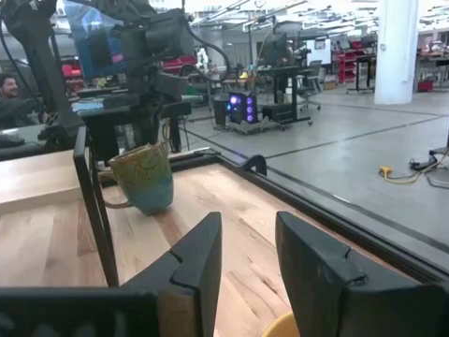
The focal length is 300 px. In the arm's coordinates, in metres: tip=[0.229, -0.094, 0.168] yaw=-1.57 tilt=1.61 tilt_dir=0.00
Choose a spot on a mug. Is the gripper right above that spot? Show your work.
Mug: at (143, 176)
Where the gripper would land: below the picture
Gap right in the picture ≈ -0.137 m
Gap up in the picture ≈ 0.365 m
Picture right, in the arm's axes = (cos(yaw), sin(yaw)) = (cos(-1.57), sin(-1.57)) = (0.001, -1.000)
Picture up, in the arm's axes = (-sin(yaw), cos(yaw)) = (1.000, 0.001)
Move = gap right * picture right + gap up * picture up = -0.137 * (0.001, -1.000) + 0.365 * (1.000, 0.001) = (0.365, 0.137) m
Goal = tip + move = (0.229, -0.094) + (0.365, 0.137) = (0.594, 0.043) m
Length of the move = sqrt(0.365^2 + 0.137^2) = 0.390 m
Lined up (within 0.02 m)? 0.390 >= 0.02, so no
